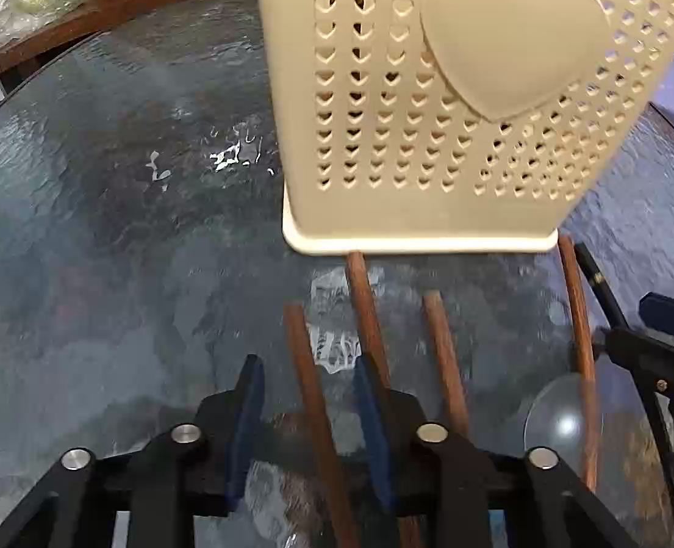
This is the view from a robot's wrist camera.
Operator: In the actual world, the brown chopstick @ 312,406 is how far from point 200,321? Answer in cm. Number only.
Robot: 5.5
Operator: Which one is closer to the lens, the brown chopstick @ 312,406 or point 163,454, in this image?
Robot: point 163,454
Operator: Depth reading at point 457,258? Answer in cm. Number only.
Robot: 16.0
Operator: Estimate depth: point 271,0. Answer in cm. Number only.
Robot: 6.8
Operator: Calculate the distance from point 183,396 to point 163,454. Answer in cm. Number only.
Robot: 6.1
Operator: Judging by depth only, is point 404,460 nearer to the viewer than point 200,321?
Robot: yep
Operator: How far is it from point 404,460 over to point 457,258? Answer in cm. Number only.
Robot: 10.6
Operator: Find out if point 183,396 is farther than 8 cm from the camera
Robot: yep
